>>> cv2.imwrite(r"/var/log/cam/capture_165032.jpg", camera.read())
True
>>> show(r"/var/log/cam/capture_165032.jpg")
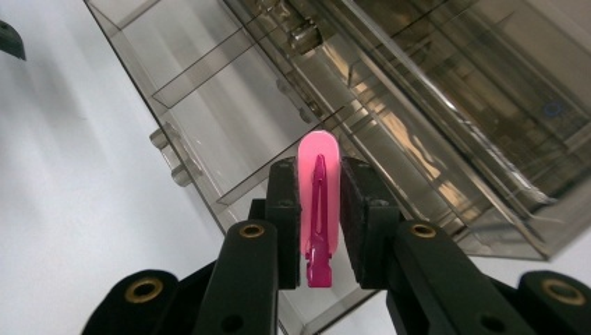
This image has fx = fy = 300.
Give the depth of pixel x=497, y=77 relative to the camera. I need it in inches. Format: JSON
{"answer_in": 7.7}
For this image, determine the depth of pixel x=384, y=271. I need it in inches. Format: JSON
{"answer_in": 3.1}
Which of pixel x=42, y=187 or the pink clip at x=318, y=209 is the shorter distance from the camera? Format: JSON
{"answer": "pink clip at x=318, y=209"}
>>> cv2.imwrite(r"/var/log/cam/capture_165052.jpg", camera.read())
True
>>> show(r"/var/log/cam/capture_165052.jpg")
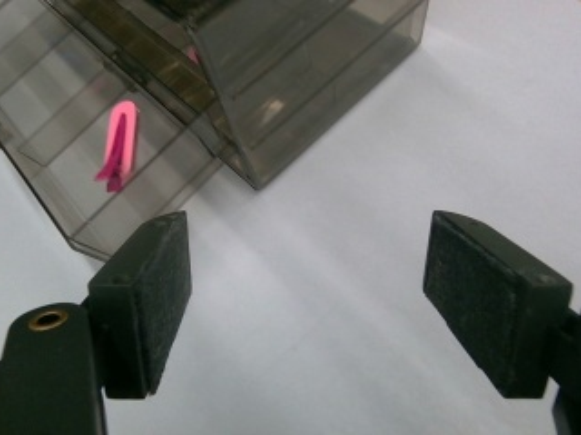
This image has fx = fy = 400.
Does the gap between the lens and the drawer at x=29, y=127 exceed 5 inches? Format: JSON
{"answer": true}
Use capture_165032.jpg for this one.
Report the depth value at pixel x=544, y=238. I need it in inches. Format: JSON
{"answer_in": 3.1}
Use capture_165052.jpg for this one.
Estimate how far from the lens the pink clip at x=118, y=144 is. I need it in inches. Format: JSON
{"answer_in": 7.3}
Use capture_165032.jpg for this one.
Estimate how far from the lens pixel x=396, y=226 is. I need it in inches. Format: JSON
{"answer_in": 2.9}
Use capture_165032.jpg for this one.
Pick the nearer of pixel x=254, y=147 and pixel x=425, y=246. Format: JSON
{"answer": "pixel x=425, y=246"}
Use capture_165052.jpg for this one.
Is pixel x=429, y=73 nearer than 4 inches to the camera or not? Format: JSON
{"answer": false}
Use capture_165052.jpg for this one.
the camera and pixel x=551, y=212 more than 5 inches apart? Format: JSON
{"answer": true}
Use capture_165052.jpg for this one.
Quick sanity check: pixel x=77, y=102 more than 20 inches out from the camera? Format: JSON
{"answer": false}
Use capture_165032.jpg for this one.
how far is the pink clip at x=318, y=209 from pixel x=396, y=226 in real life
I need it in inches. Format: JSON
{"answer_in": 1.1}
